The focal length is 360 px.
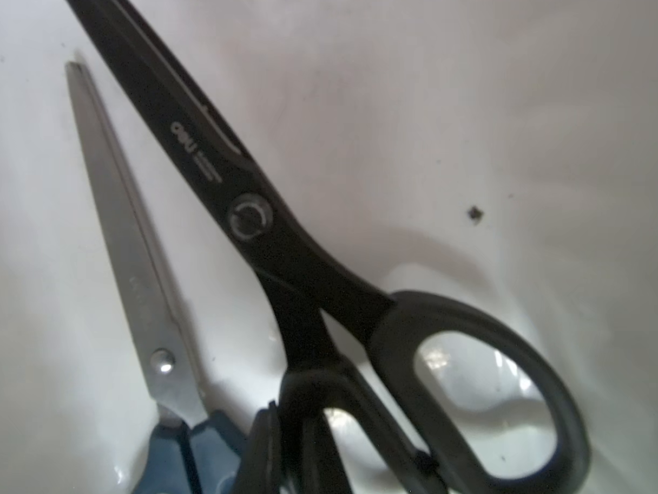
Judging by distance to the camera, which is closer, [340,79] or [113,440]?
[340,79]

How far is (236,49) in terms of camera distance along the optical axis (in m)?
0.090

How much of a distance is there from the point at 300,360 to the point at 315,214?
0.036 metres

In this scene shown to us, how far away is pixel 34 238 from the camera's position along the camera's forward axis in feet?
0.329

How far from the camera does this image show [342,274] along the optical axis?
0.290ft

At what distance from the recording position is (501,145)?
0.098 metres

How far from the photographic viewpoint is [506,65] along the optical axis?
93 millimetres

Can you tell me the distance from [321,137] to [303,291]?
3.8 centimetres

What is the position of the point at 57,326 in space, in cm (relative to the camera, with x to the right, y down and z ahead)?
(-8.7, 2.4, 10.8)

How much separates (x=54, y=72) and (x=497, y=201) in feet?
0.410

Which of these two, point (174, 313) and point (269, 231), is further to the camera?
point (174, 313)

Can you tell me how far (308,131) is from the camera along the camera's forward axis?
9.6 cm

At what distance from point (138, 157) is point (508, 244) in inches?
4.08

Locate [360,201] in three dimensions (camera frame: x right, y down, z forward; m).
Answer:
(0.008, -0.012, 0.101)

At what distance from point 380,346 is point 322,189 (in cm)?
4.0

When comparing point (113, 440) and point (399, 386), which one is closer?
point (399, 386)

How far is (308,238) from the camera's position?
0.284 ft

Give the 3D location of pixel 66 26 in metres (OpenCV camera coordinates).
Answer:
(-0.071, -0.056, 0.087)

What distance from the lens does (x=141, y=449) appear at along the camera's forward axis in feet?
0.396

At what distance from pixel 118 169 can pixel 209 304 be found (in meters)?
0.044

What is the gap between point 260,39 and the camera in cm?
9.0
